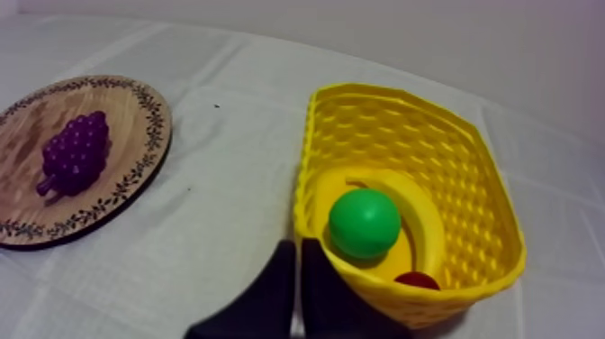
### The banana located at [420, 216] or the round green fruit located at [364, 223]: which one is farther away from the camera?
banana

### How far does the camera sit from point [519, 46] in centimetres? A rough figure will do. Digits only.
55

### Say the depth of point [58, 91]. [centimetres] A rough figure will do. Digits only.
42

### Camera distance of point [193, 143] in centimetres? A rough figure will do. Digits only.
39

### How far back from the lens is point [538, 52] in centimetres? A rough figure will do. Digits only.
55

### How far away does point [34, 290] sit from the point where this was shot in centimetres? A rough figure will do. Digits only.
22

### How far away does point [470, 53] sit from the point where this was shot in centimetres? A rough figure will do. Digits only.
58

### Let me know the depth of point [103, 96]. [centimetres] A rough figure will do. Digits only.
42

